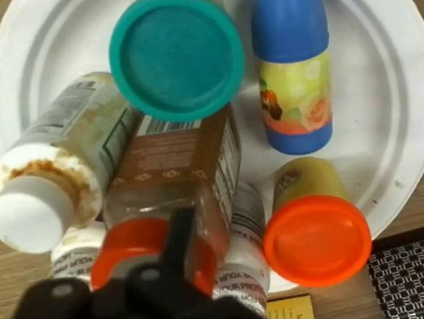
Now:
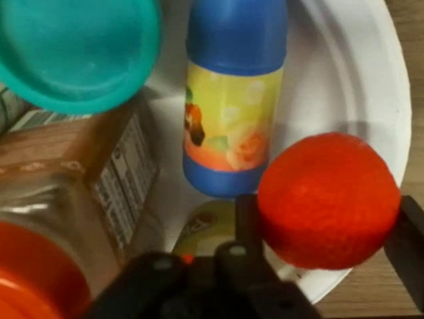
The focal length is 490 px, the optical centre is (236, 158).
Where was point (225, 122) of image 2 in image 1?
[295, 98]
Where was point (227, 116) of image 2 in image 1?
[295, 93]
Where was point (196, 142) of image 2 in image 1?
[276, 117]
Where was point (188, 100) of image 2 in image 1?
[263, 88]
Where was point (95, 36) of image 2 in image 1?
[196, 62]
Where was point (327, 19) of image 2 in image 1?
out of view
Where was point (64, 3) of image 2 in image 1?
[171, 45]
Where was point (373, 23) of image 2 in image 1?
out of view
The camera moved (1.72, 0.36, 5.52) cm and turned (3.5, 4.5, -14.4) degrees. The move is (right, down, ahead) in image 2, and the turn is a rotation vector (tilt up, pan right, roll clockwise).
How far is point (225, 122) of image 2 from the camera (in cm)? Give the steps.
Same point in image 1: (295, 98)
Lens distortion: small
Without the rotation = (295, 98) rotated by (-3.5, -4.5, 14.4) degrees = (266, 140)
Disparity in x = 266 − 225 = 41 px
Pixels from centre = 266 − 236 = 30 px
Depth = (focal length × move right − pixels from centre × move ahead) ÷ disparity = (490 × 1.72 − 30 × 5.52) ÷ 41 = (842.8 − 165.6) ÷ 41 = 677.2 ÷ 41 = 16.5 cm
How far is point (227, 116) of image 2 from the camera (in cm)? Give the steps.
Same point in image 1: (295, 93)
Lens distortion: small
Without the rotation = (295, 93) rotated by (-3.5, -4.5, 14.4) degrees = (267, 135)
Disparity in x = 267 − 227 = 40 px
Pixels from centre = 267 − 236 = 31 px
Depth = (focal length × move right − pixels from centre × move ahead) ÷ disparity = (490 × 1.72 − 31 × 5.52) ÷ 40 = (842.8 − 171.12) ÷ 40 = 671.68 ÷ 40 = 16.8 cm
